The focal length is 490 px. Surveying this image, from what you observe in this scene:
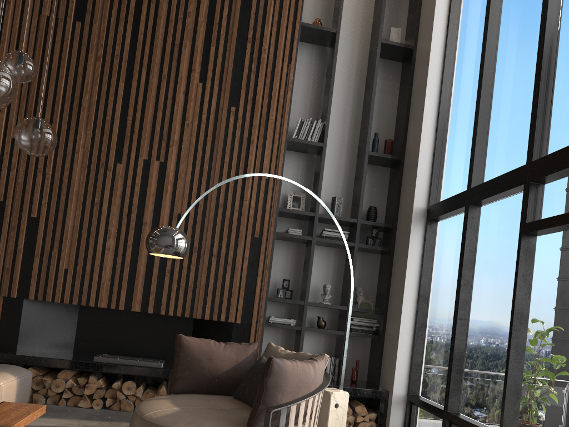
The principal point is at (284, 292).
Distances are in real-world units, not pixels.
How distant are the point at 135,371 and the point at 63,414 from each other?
76cm

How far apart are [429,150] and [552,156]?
2.07 m

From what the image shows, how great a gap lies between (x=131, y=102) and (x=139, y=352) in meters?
2.72

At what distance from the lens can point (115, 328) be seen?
551 centimetres

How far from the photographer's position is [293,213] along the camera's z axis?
220 inches

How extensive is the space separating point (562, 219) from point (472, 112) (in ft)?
6.83

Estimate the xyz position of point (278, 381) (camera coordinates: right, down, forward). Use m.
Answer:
(-0.04, 0.58, 3.17)

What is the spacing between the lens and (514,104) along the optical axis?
4.13m

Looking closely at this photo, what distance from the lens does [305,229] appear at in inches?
233

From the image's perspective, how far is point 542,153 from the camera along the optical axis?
3639mm

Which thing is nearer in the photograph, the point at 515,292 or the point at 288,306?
the point at 515,292

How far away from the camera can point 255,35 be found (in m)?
5.37

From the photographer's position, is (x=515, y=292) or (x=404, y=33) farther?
(x=404, y=33)

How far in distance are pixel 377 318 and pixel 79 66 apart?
4290 mm

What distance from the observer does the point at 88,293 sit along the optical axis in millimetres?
5042

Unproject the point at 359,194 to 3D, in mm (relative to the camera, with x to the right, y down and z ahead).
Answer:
(884, -1154, 5709)

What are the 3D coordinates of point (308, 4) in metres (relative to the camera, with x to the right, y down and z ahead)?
(0.29, -3.53, 5.97)

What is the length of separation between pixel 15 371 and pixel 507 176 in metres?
4.54

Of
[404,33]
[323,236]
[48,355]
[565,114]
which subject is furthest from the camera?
[404,33]

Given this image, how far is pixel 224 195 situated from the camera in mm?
5267

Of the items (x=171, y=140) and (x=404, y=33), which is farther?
(x=404, y=33)

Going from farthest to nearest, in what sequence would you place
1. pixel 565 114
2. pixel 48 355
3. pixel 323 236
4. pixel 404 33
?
pixel 404 33 → pixel 323 236 → pixel 48 355 → pixel 565 114

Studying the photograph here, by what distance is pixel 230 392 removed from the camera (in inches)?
167
